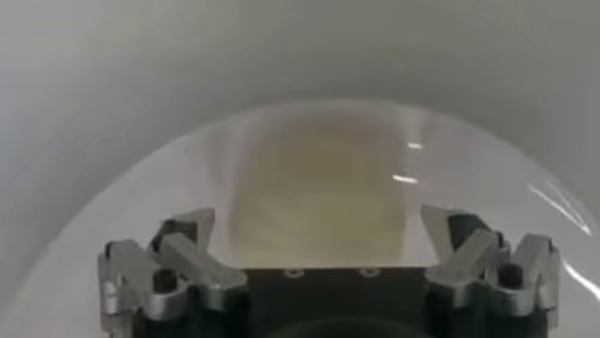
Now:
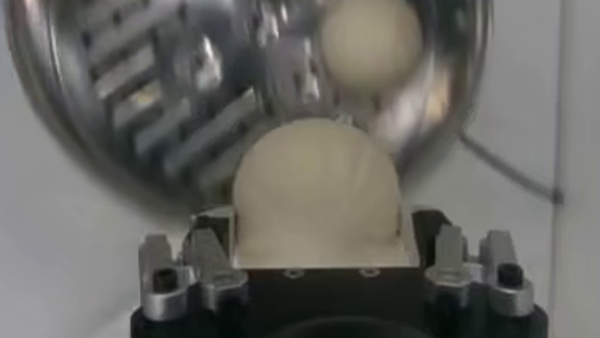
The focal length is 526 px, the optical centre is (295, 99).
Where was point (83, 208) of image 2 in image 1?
[10, 9]
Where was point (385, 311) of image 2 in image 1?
on the gripper
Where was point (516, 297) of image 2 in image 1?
on the gripper
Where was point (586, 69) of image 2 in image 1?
out of view
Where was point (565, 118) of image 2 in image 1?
out of view
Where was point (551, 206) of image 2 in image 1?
out of view
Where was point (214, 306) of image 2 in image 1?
on the gripper
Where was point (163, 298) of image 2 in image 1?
on the gripper
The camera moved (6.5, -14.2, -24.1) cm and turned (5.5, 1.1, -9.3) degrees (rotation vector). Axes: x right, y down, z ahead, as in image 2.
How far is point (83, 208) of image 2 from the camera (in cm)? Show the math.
Match in image 1: (10, 9)
Lens distortion: small
Corrected for the turn = (10, 9) rotated by (-5.5, -1.1, 9.3) degrees = (16, 14)
Disparity in y = 14 − 208 = -194 px
Pixels from centre = 14 − 99 = -85 px
Depth = (focal length × move down − pixels from centre × move ahead) ÷ disparity = (526 × (-14.2) − (-85) × (-24.1)) ÷ (-194) = (-7469.2 − 2048.5) ÷ (-194) = -9517.7 ÷ (-194) = 49.1 cm
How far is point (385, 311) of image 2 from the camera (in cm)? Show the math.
Match in image 1: it moves with the camera, so can't triangulate
Depth ≈ 14.6 cm
